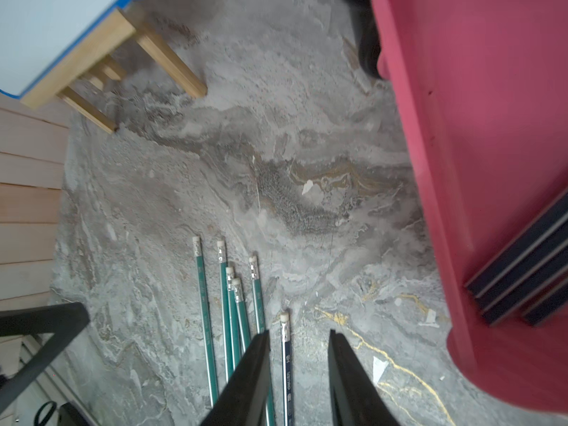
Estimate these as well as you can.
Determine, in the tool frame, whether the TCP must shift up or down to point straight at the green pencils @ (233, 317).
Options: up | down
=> down
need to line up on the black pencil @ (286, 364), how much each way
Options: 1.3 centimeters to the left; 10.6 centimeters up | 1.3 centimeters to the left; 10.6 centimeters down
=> 1.3 centimeters to the left; 10.6 centimeters down
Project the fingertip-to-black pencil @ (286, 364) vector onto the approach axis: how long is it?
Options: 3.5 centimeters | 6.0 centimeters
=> 6.0 centimeters
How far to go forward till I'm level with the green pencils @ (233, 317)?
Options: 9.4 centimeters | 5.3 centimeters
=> 9.4 centimeters
